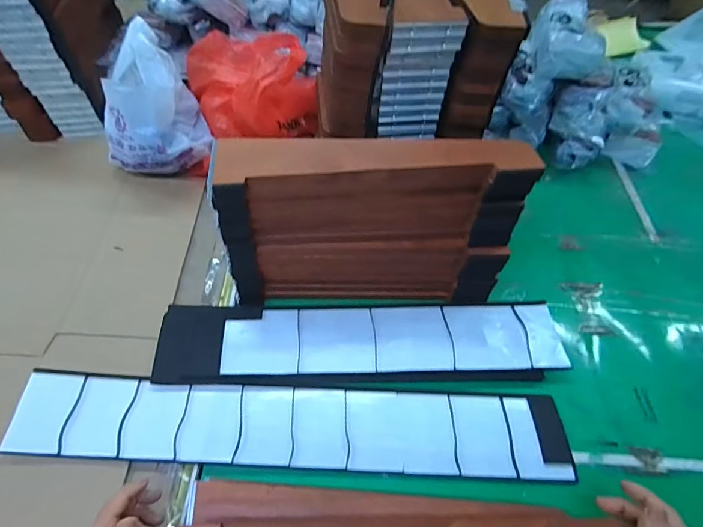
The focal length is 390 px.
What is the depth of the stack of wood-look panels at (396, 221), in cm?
48.5
